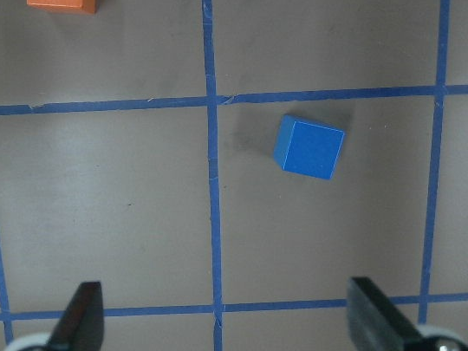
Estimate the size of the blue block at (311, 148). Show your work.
True size ≈ 6.0 cm
Endpoints: (277, 140), (338, 156)
Size in the image = √((338 - 277)² + (156 - 140)²) = 63 px
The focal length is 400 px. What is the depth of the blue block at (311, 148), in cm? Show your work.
Distance from the camera = focal length · true size / size in the image = 400 · 6.0 / 63 = 38.1 cm
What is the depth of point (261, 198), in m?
0.438
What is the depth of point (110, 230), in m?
0.445
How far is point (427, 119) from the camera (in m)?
0.422
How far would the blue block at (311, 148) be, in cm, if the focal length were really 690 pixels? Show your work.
Distance from the camera = focal length · true size / size in the image = 690 · 6.0 / 63 = 65.7 cm
